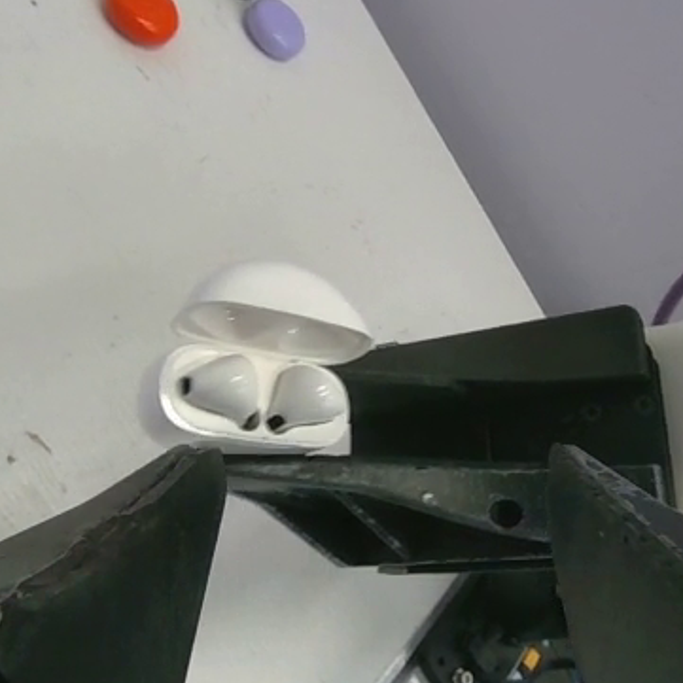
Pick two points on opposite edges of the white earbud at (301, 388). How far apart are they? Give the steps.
Real size ~ 1.4 cm
Edge pixels: (296, 365), (309, 424)
Apparent size = sqrt((309 - 296)**2 + (424 - 365)**2) = 60 px
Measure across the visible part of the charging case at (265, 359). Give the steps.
Real size ~ 4.1 cm
Edge pixels: (257, 450), (275, 263)
Apparent size = sqrt((275 - 257)**2 + (450 - 263)**2) = 188 px
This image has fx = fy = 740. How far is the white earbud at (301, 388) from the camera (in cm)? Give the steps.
Depth = focal length * real size / apparent size = 740 * 1.4 / 60 = 17.3 cm
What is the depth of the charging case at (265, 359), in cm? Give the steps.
Depth = focal length * real size / apparent size = 740 * 4.1 / 188 = 16.1 cm
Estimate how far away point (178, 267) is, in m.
0.46
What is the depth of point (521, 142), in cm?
72.0
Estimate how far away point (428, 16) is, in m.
0.71
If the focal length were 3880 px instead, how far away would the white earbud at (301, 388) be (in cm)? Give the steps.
Depth = focal length * real size / apparent size = 3880 * 1.4 / 60 = 90.5 cm
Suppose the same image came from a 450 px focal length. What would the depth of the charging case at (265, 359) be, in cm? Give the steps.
Depth = focal length * real size / apparent size = 450 * 4.1 / 188 = 9.8 cm
